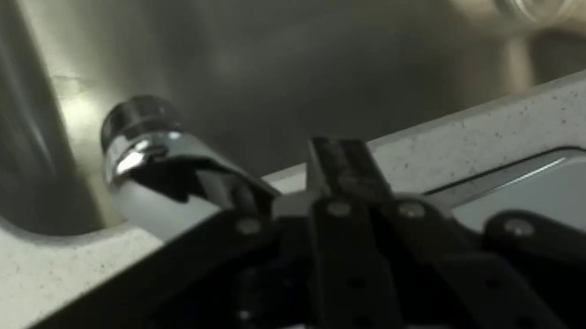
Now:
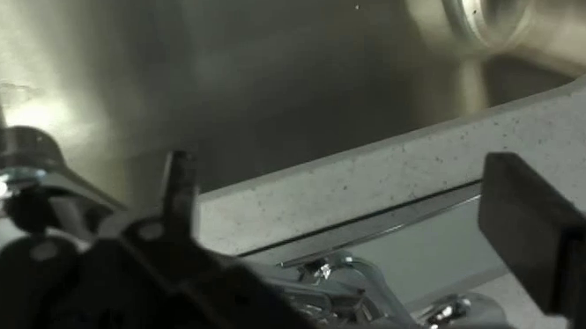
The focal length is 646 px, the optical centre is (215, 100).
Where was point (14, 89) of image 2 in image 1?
[67, 81]
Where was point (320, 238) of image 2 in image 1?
hidden
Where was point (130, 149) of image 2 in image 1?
hidden
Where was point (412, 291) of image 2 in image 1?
hidden
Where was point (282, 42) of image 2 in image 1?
[327, 26]
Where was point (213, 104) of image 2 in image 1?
[261, 89]
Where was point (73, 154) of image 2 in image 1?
hidden
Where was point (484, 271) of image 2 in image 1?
hidden
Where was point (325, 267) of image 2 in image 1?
hidden
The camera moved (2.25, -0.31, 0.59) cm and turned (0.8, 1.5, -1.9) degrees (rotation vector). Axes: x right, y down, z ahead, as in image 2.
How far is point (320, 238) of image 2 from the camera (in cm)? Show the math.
Match in image 1: hidden, so can't triangulate
Depth by eye: about 34.1 cm
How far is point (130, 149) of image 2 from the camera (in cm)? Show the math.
Match in image 1: hidden, so can't triangulate
Depth by eye: about 45.5 cm
